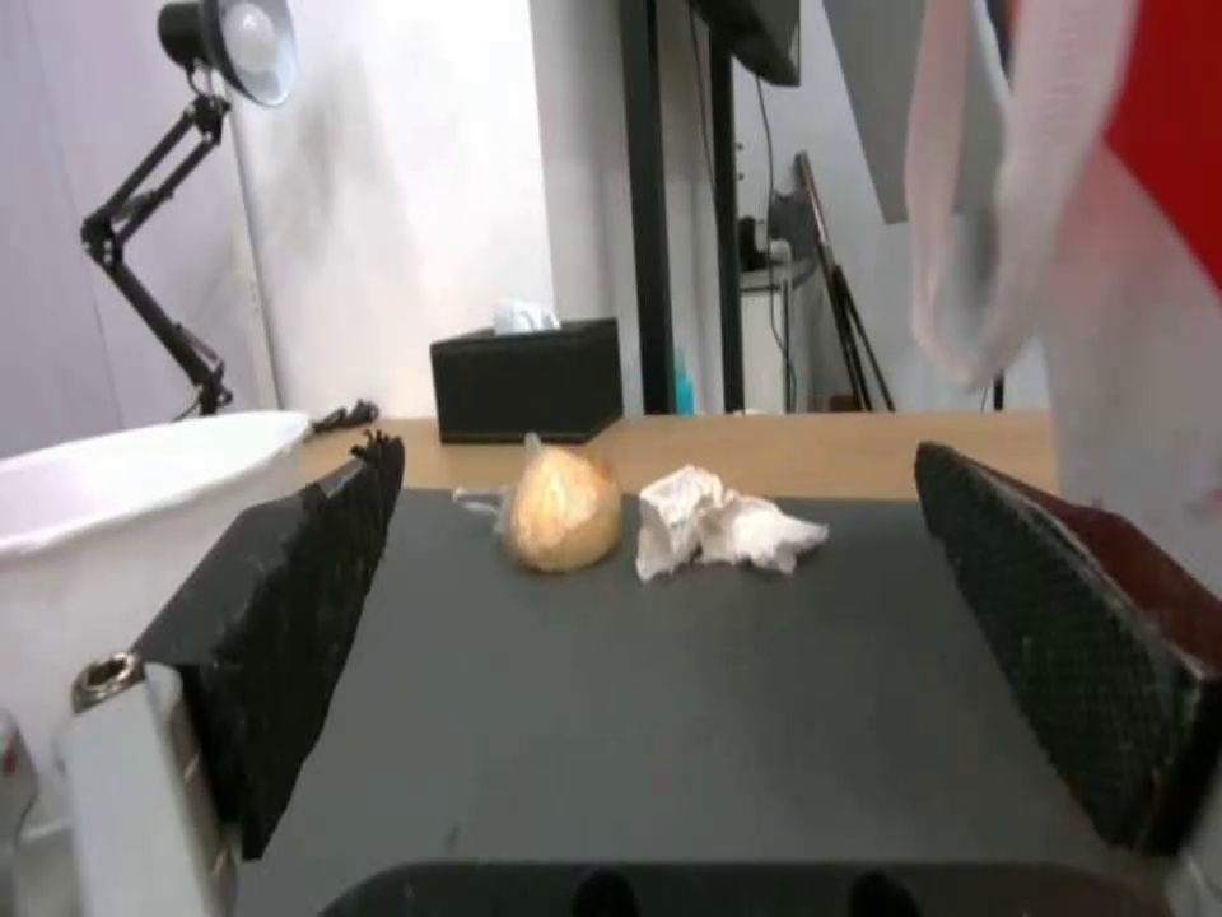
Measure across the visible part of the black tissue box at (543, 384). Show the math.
Real size ≈ 22.7 cm
Endpoints: (436, 393), (620, 378)
Size in pixels = √((620 − 436)² + (393 − 378)²) = 185 px
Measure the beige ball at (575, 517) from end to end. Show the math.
Real size ≈ 7.6 cm
Endpoints: (513, 497), (620, 533)
Size in pixels = √((620 − 513)² + (533 − 497)²) = 113 px
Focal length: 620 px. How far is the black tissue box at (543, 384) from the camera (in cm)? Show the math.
Distance = focal length × real size ÷ size in pixels = 620 × 22.7 ÷ 185 = 76.1 cm
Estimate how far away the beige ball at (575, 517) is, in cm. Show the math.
Distance = focal length × real size ÷ size in pixels = 620 × 7.6 ÷ 113 = 41.7 cm
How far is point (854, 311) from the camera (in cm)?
266.9
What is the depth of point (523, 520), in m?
0.417
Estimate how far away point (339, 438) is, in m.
0.881
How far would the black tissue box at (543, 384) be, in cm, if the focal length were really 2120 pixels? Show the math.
Distance = focal length × real size ÷ size in pixels = 2120 × 22.7 ÷ 185 = 260.1 cm
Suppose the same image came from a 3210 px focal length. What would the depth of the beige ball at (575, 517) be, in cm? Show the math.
Distance = focal length × real size ÷ size in pixels = 3210 × 7.6 ÷ 113 = 215.9 cm
